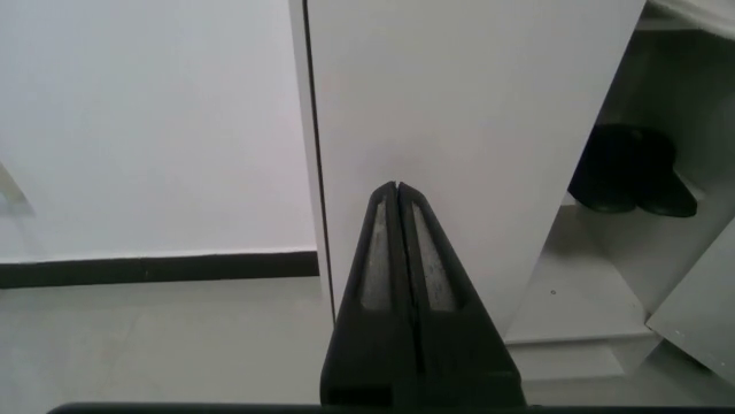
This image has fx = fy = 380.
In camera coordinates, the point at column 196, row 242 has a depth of 73.9 centimetres.
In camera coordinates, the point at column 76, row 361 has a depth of 67.2 centimetres.
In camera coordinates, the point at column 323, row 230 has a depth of 35.9 centimetres.
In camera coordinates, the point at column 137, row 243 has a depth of 73.1 centimetres.
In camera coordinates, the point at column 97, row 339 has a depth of 70.1 centimetres.
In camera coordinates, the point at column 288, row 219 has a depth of 71.7 centimetres.
